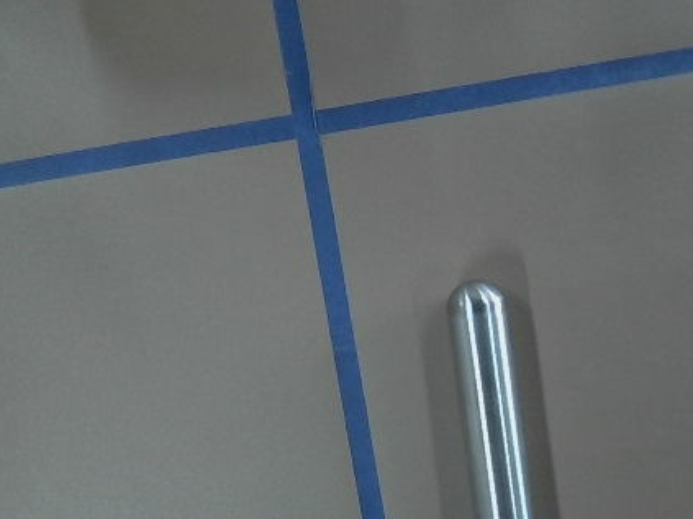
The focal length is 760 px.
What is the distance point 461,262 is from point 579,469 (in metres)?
0.100

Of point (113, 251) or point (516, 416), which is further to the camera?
point (113, 251)

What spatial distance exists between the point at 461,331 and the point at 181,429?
12.5 cm

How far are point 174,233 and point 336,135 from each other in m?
0.078

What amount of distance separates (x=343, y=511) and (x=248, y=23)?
0.670 ft

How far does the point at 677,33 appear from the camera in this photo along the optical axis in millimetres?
298

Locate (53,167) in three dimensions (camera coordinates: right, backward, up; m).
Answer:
(-0.119, -0.321, 0.037)

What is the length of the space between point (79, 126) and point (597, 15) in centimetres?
21.2

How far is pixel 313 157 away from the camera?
0.313m

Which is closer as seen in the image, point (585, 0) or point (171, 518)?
point (585, 0)

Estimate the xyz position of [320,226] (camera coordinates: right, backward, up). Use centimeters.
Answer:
(-1.1, -31.4, 1.3)

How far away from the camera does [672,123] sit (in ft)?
0.984

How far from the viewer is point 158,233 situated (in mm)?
320

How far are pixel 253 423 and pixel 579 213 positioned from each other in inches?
6.31

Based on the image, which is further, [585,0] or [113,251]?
[113,251]

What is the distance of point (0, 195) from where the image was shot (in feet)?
1.064

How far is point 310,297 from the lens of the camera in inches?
12.43

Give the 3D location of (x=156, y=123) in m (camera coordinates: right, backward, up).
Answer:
(-0.076, -0.318, 0.055)

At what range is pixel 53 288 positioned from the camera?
32.5 cm

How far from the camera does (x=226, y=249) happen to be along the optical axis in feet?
1.043

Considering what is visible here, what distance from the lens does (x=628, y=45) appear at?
300 mm
